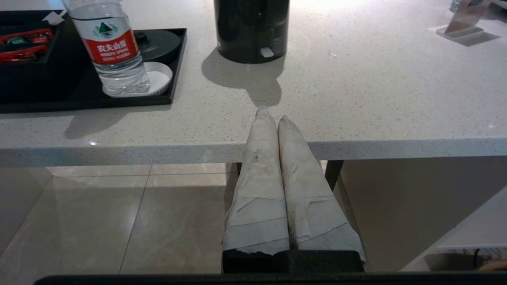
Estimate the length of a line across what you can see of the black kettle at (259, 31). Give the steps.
Actual size ~ 12.2 cm
Opposite edges: (216, 31), (287, 31)
Size in the image = 287 - 216 = 71 px
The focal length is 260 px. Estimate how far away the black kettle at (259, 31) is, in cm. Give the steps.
Distance = focal length * actual size / size in the image = 260 * 12.2 / 71 = 44.7 cm
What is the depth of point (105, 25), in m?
0.300
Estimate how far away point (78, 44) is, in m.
0.403
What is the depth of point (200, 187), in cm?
126.0
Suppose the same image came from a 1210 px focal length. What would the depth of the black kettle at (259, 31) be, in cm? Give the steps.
Distance = focal length * actual size / size in the image = 1210 * 12.2 / 71 = 207.9 cm
